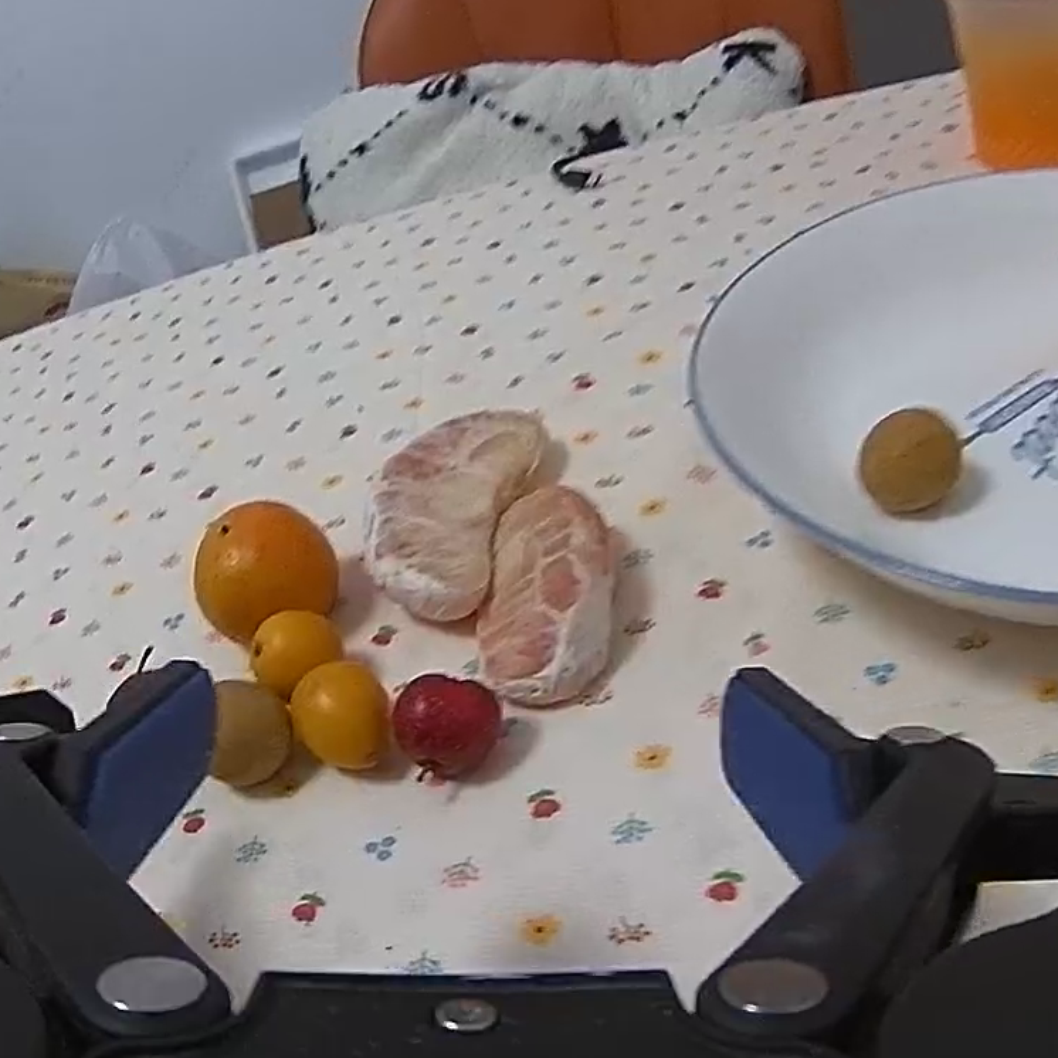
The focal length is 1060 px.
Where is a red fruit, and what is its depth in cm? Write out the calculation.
Position in the image: (448, 725)
Edges: (397, 691), (491, 753)
Size in pixels = sqrt((491 - 397)^2 + (753 - 691)^2) = 113 px
Real size ≈ 2.6 cm
Distance = focal length * real size / size in pixels = 1060 * 2.6 / 113 = 24.4 cm
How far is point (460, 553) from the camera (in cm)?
28.4
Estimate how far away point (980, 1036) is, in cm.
4.8
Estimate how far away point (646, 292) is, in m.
0.415
